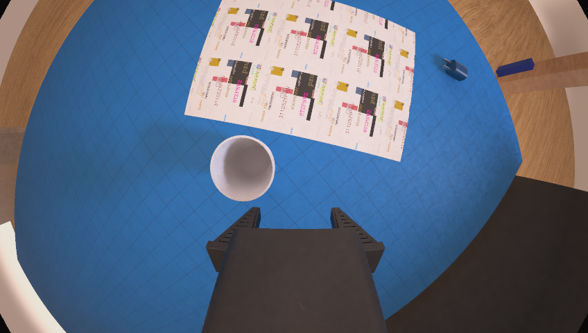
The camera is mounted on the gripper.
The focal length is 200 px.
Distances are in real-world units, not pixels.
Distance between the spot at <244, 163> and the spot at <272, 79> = 10.9 cm
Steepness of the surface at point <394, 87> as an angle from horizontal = 0 deg
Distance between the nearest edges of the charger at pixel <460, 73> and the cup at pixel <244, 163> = 28.9 cm
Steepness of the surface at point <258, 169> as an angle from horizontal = 1 deg
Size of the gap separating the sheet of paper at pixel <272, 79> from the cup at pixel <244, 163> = 1.9 cm
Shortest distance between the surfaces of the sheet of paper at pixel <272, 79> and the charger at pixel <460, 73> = 4.9 cm
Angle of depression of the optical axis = 83 deg
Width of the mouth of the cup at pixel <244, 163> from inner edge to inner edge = 5.1 cm
